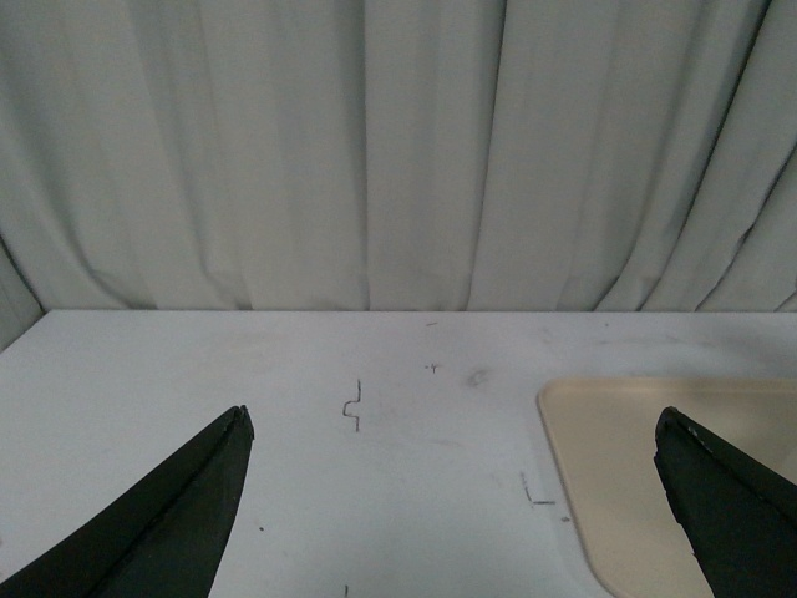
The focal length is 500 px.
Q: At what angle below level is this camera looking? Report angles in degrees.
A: about 31 degrees
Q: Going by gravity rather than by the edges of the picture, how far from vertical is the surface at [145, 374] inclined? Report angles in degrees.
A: about 90 degrees
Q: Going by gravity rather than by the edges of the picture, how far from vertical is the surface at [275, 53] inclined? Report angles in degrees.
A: about 4 degrees
